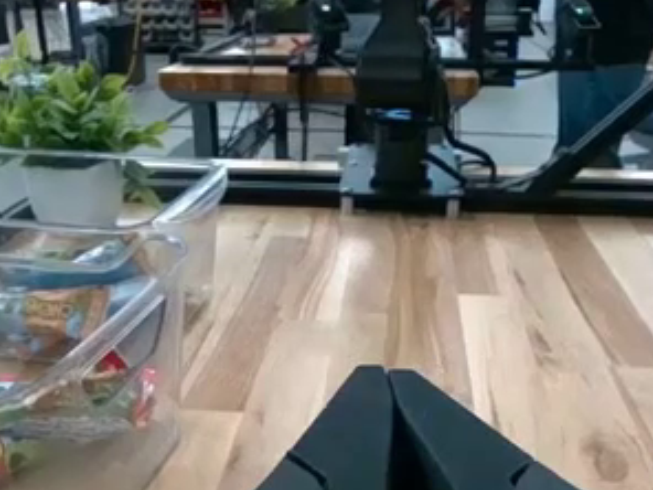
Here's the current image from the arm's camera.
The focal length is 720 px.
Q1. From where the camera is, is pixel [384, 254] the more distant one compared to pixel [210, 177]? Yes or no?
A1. yes

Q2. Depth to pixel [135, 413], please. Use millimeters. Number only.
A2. 345

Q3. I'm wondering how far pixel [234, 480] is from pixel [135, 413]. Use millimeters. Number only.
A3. 59

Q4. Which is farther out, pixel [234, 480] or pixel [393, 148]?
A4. pixel [393, 148]

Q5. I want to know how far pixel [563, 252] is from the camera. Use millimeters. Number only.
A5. 638

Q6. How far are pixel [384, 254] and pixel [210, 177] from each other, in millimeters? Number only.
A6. 194

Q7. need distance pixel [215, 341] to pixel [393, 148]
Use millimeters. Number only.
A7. 330

